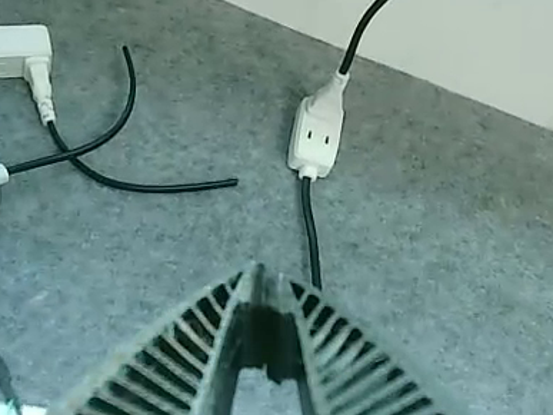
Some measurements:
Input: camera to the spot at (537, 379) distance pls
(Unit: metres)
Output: 0.416 metres
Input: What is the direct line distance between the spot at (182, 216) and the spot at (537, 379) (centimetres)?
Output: 25.0 centimetres
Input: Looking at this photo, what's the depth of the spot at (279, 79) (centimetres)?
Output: 48.4 centimetres
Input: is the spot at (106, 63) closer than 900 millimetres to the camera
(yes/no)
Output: Yes
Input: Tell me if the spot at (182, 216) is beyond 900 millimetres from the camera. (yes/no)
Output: No
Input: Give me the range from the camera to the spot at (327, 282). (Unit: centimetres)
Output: 40.8 centimetres
